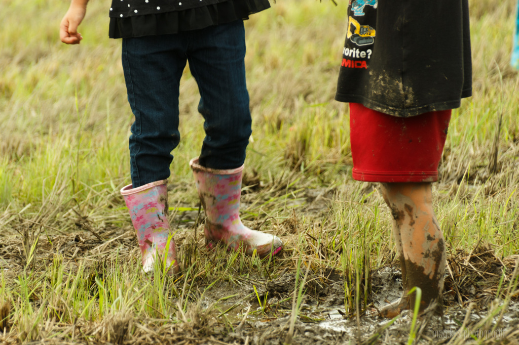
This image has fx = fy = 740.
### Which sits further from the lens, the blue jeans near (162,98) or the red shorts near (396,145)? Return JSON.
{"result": "blue jeans"}

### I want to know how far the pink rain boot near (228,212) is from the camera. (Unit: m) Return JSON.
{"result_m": 1.659}

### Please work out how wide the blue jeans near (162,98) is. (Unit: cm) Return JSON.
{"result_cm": 27.1}

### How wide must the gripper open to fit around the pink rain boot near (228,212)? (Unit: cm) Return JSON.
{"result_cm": 9.5}

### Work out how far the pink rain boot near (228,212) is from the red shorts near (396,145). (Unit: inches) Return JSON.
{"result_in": 21.1}

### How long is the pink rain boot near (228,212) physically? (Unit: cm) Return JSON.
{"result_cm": 26.4}

